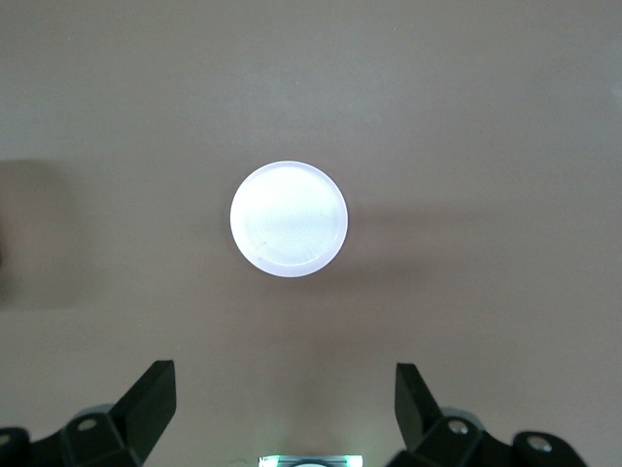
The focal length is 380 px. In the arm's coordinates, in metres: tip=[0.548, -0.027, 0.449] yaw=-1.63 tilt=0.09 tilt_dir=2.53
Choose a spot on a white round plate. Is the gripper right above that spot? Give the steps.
White round plate: pixel (289, 218)
Going straight down, the gripper lands at: (317, 218)
Error right in the picture: about -0.045 m
Error up in the picture: about 0.000 m
Picture right, in the arm's axes = (cos(yaw), sin(yaw)) = (cos(-1.63), sin(-1.63)) = (-0.059, -0.998)
Picture up, in the arm's axes = (-sin(yaw), cos(yaw)) = (0.998, -0.059)
Move = error right * picture right + error up * picture up = -0.045 * (-0.059, -0.998) + 0.000 * (0.998, -0.059) = (0.003, 0.045) m
New position = tip + move = (0.548, -0.027) + (0.003, 0.045) = (0.551, 0.018) m
Length of the move = sqrt(0.003^2 + 0.045^2) = 0.045 m
Lined up (within 0.02 m)? 0.045 >= 0.02, so no
